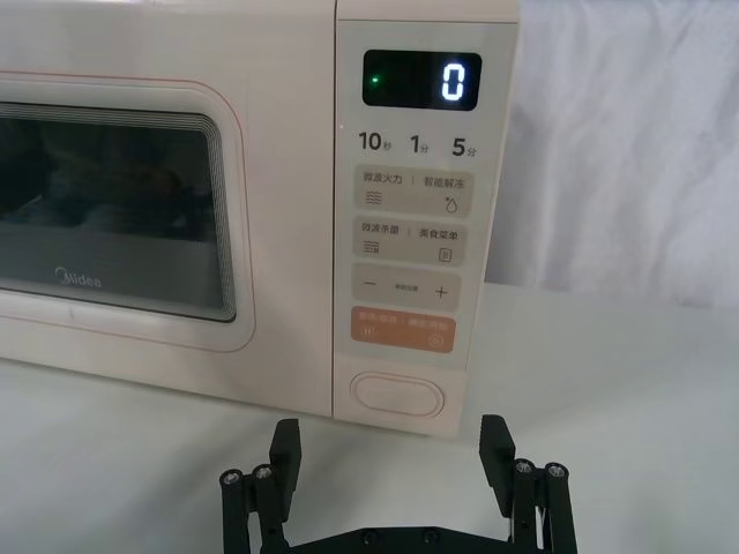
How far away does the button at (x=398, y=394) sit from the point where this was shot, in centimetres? The depth is 28 centimetres.
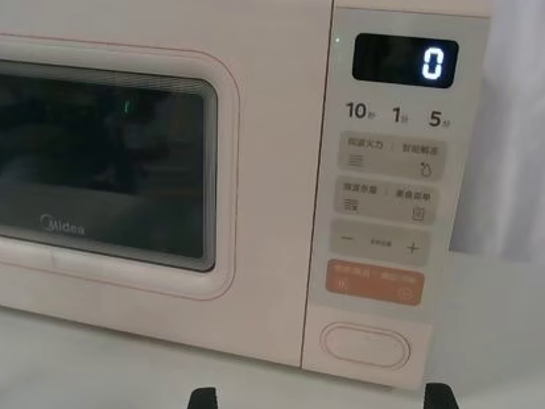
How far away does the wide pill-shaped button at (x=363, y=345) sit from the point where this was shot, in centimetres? The depth is 34 centimetres.
